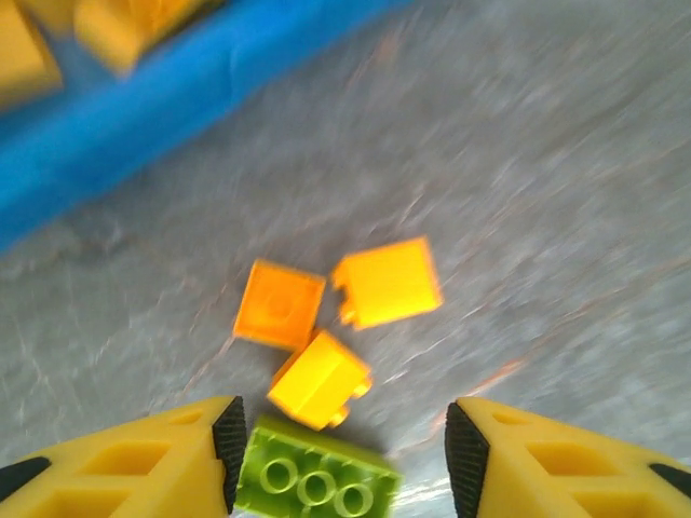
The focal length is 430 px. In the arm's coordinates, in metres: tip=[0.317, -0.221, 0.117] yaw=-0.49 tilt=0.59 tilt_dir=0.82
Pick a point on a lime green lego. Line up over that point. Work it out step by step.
Lime green lego: pixel (314, 487)
Where the gripper would land: (317, 370)
Error right in the picture ~ -0.001 m
Error up in the picture ~ -0.048 m
Picture right, in the arm's axes = (cos(yaw), sin(yaw)) = (cos(-0.49), sin(-0.49)) = (0.882, -0.471)
Picture up, in the arm's axes = (-sin(yaw), cos(yaw)) = (0.471, 0.882)
Move = error right * picture right + error up * picture up = -0.001 * (0.882, -0.471) + (-0.048) * (0.471, 0.882) = (-0.023, -0.042) m
Target = tip + move = (0.317, -0.221) + (-0.023, -0.042) = (0.294, -0.263) m
Length of the move = sqrt((-0.023)**2 + (-0.042)**2) = 0.048 m
Lined up before the move (within 0.02 m)? 0.048 >= 0.02, so no
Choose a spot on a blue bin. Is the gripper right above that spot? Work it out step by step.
Blue bin: pixel (131, 120)
Where the gripper would land: (317, 370)
Error right in the picture ~ -0.065 m
Error up in the picture ~ 0.088 m
Picture right, in the arm's axes = (cos(yaw), sin(yaw)) = (cos(-0.49), sin(-0.49)) = (0.882, -0.471)
Picture up, in the arm's axes = (-sin(yaw), cos(yaw)) = (0.471, 0.882)
Move = error right * picture right + error up * picture up = -0.065 * (0.882, -0.471) + 0.088 * (0.471, 0.882) = (-0.016, 0.108) m
Target = tip + move = (0.317, -0.221) + (-0.016, 0.108) = (0.301, -0.113) m
Length of the move = sqrt((-0.016)**2 + 0.108**2) = 0.109 m
Lined up (within 0.02 m)? 0.109 >= 0.02, so no
